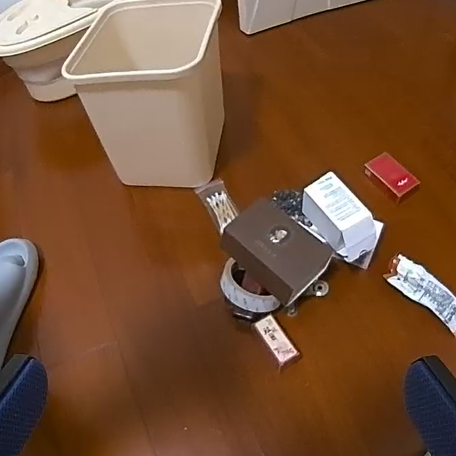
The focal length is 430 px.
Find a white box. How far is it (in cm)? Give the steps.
Pixel: (339, 207)
Opposite edges: (309, 183), (371, 252)
Span in pixels = √((371 − 309)² + (252 − 183)²) = 93 px
True span ≈ 12.5 cm
Distance from the camera = focal length × true span ÷ span in pixels = 430 × 12.5 ÷ 93 = 57.8 cm
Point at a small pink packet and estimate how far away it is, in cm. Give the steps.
Pixel: (276, 343)
Opposite edges: (261, 318), (291, 361)
Span in pixels = √((291 − 261)² + (361 − 318)²) = 52 px
True span ≈ 7.0 cm
Distance from the camera = focal length × true span ÷ span in pixels = 430 × 7.0 ÷ 52 = 57.9 cm
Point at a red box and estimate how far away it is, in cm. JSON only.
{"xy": [392, 178], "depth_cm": 69.1}
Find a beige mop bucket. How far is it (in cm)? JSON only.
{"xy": [57, 37], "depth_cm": 76.3}
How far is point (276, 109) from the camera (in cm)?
83.4
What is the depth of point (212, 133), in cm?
69.1
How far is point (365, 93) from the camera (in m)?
0.845
